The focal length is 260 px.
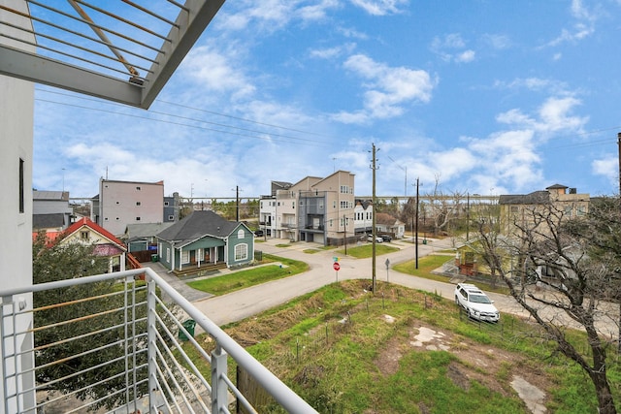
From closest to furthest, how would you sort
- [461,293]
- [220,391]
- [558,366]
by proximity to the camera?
[220,391] → [558,366] → [461,293]

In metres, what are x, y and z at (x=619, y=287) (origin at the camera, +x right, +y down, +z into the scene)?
(5.63, 1.47, 4.82)

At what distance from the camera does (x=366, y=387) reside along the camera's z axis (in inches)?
244

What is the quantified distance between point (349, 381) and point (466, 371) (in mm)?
3239

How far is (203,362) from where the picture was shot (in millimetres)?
7211

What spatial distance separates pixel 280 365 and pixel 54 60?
715cm

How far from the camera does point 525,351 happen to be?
27.0 ft

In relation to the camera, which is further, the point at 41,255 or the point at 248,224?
the point at 248,224

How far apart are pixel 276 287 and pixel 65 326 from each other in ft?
34.1

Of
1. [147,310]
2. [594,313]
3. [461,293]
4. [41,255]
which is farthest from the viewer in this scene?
[461,293]

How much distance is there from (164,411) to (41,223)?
24.8 meters

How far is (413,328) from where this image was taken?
9.39 m

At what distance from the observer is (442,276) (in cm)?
1675

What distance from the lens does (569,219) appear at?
6262 millimetres

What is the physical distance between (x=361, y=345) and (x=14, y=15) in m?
9.17

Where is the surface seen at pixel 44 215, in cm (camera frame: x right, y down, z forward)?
(-2060, 68, 2047)

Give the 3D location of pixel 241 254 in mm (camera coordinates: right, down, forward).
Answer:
(-5165, 3540, 19703)

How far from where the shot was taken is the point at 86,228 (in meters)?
13.2

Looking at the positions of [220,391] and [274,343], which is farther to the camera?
[274,343]

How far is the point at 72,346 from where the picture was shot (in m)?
3.93

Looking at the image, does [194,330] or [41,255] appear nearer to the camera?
[41,255]

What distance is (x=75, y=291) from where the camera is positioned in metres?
5.28

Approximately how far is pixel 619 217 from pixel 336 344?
722cm
